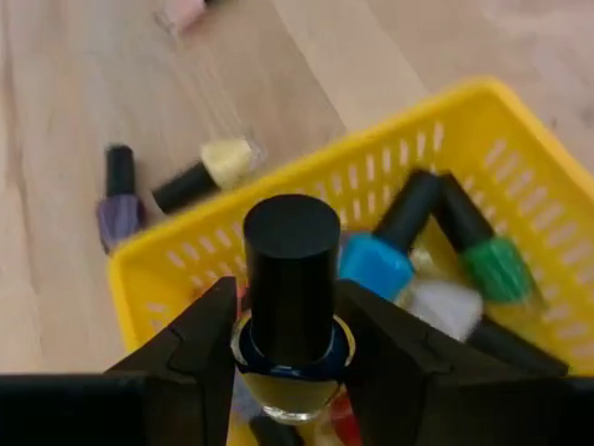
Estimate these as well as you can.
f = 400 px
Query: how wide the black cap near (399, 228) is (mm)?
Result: approximately 14 millimeters
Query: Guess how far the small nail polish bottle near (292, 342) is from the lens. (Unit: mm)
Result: approximately 72 millimeters
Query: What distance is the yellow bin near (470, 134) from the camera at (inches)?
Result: approximately 5.8 inches
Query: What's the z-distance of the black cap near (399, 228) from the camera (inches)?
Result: approximately 5.8 inches
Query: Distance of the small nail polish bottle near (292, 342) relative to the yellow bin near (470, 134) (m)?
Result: approximately 0.120 meters
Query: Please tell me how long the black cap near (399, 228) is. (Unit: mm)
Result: approximately 32 millimeters
